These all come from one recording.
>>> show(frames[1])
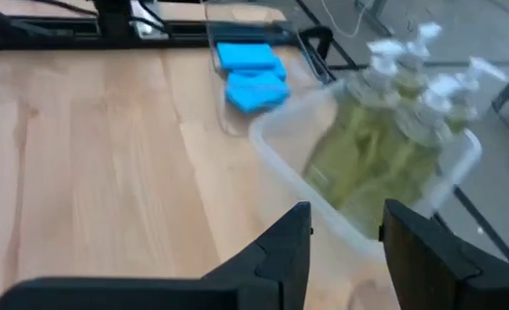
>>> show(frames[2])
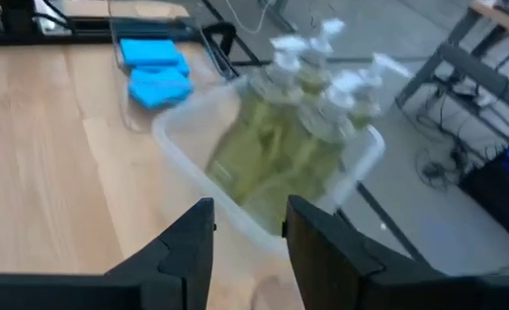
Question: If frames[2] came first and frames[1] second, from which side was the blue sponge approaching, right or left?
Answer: Left.

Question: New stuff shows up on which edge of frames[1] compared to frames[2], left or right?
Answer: Left.

